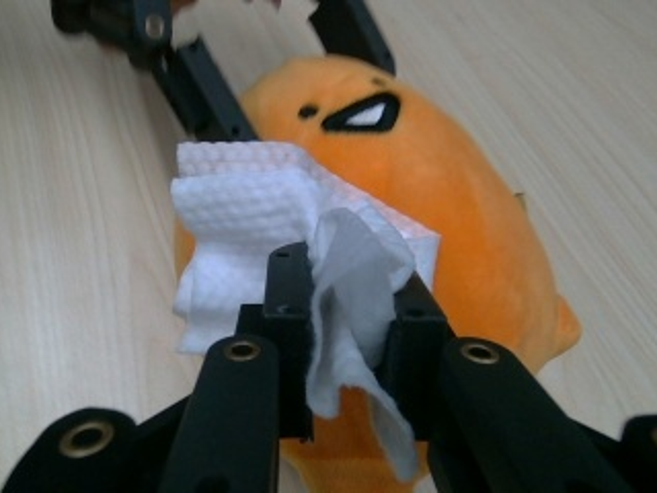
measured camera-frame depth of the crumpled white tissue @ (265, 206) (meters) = 0.09
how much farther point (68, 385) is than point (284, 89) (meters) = 0.03
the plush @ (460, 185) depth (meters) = 0.11
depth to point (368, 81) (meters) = 0.13
